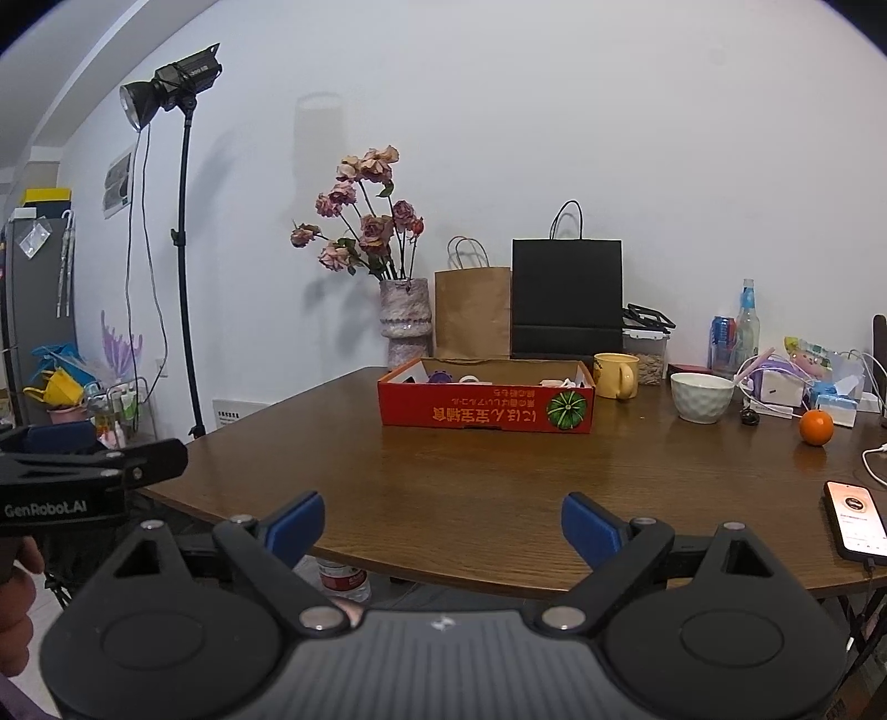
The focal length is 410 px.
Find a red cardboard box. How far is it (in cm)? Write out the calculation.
Pixel: (515, 401)
Edge pixels: (378, 391), (594, 397)
Size in pixels = sqrt((594 - 378)**2 + (397 - 391)**2) = 216 px
Physical size ~ 32.5 cm
Depth = focal length * physical size / size in pixels = 410 * 32.5 / 216 = 61.7 cm
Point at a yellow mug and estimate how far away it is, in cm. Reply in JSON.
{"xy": [614, 373], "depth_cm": 75.2}
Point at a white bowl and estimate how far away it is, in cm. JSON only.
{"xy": [700, 396], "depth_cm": 57.6}
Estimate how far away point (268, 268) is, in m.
1.251
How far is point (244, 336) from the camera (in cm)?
135.7
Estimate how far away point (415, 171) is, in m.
1.014
